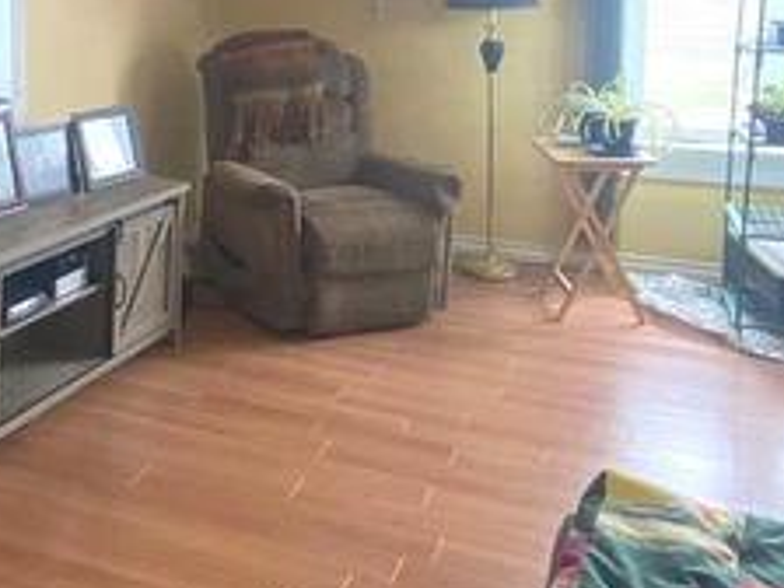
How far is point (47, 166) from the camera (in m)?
3.766
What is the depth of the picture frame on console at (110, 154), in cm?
406.1
